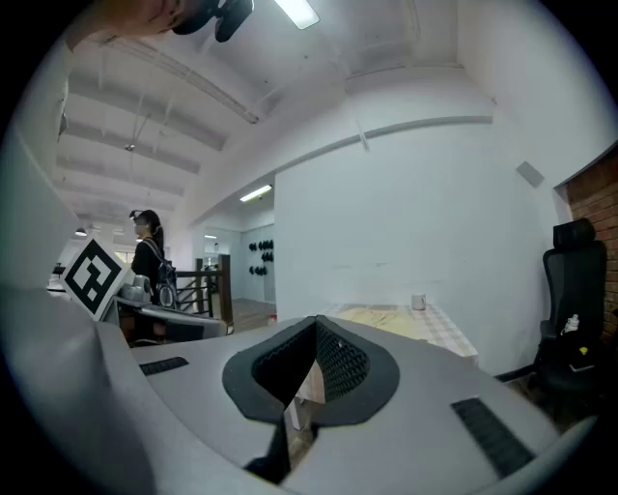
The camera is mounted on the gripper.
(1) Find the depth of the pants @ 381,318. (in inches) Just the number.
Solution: 27.3
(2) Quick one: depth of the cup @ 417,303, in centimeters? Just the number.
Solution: 70.4
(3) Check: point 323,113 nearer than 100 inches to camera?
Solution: yes
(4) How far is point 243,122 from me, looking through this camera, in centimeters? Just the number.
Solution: 205.4
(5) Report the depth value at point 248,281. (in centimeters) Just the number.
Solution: 464.6
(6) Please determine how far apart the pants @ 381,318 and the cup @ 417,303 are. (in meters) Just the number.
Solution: 0.239
